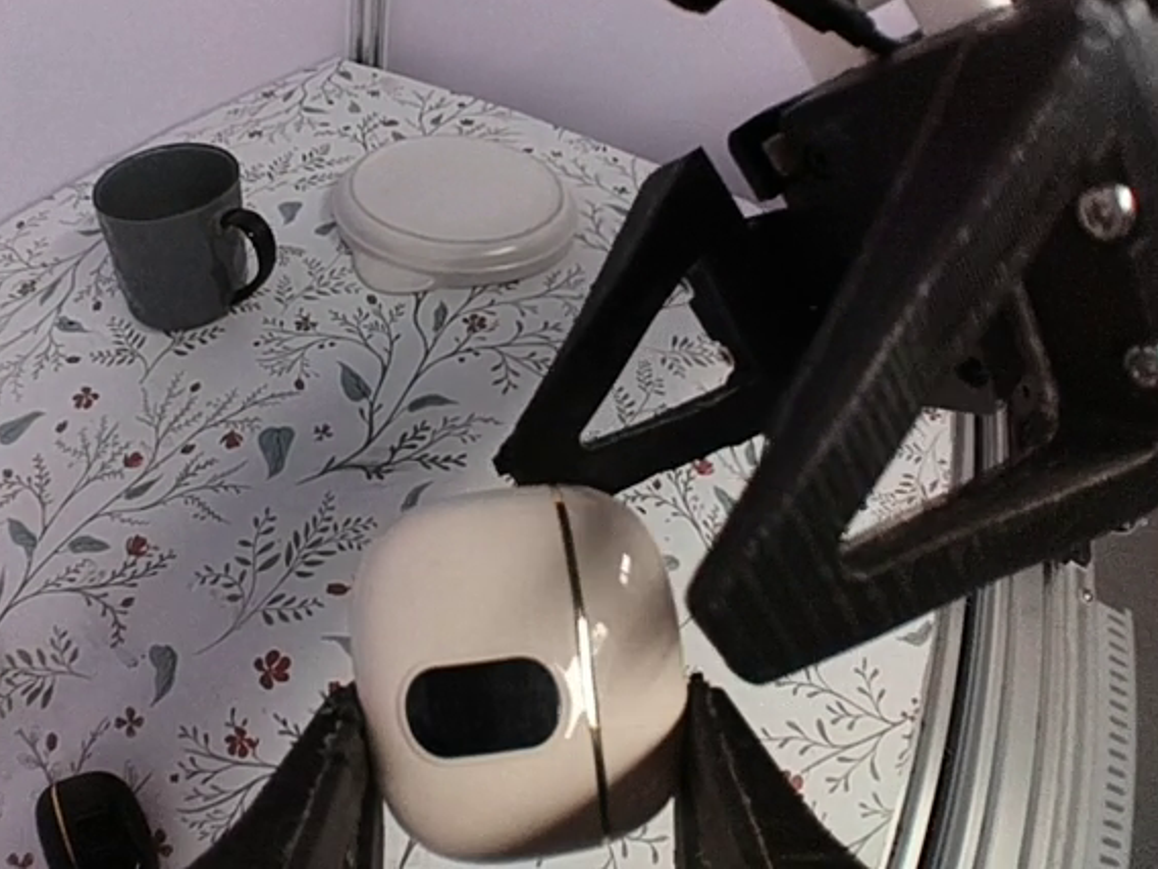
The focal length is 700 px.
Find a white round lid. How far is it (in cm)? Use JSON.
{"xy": [451, 213], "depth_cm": 47.2}
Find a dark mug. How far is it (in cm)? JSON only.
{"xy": [176, 233], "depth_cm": 33.7}
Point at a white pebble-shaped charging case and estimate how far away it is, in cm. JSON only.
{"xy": [512, 696], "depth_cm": 7.7}
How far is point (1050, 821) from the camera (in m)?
0.23
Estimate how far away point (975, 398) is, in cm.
11.3
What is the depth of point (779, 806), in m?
0.06
